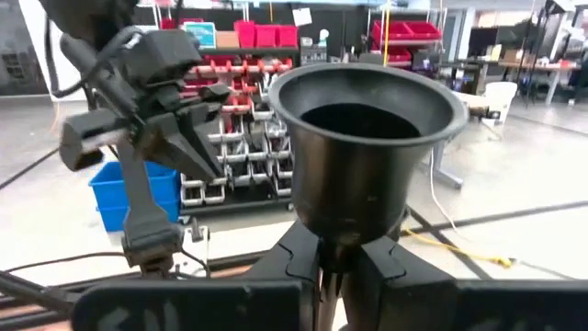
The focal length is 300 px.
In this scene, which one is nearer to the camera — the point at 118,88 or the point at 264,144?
the point at 118,88

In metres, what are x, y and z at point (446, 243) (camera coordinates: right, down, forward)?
(1.035, 0.521, 2.027)

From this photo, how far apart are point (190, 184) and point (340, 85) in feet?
7.204

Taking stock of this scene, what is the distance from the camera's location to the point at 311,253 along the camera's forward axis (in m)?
0.069

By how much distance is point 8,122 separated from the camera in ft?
15.481

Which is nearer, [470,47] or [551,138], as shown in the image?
[551,138]

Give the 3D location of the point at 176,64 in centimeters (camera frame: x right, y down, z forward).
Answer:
(-10.6, -9.1, 26.4)

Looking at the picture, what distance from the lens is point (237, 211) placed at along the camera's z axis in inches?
88.59

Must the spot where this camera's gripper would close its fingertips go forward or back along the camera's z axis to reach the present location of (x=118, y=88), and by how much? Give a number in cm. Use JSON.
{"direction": "forward", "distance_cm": 16.6}

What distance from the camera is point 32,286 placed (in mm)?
469

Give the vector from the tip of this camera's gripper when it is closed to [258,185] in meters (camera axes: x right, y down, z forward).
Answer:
(-0.303, 0.125, 2.264)

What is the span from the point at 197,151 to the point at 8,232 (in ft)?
8.862

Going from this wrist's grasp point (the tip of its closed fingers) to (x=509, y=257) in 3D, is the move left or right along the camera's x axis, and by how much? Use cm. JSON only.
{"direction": "right", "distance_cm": 135.9}

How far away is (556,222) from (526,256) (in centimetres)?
61.5

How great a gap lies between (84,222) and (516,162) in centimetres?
421.5

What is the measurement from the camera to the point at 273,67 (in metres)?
2.029

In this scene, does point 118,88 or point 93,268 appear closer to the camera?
point 118,88

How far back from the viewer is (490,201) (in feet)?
8.308

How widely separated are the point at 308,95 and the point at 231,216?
7.378 feet

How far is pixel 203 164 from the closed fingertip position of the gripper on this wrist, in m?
0.210

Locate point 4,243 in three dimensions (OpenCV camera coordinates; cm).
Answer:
(-196.7, 51.2, 198.8)

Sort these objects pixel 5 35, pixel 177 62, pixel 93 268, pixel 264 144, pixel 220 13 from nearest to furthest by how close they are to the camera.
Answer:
pixel 177 62
pixel 93 268
pixel 264 144
pixel 220 13
pixel 5 35

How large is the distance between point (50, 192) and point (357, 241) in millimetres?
3392

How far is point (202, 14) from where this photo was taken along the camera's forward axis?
12.642 ft

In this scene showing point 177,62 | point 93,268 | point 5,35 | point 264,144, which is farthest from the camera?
point 5,35

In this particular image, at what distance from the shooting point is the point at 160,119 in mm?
269

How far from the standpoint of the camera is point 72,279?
572mm
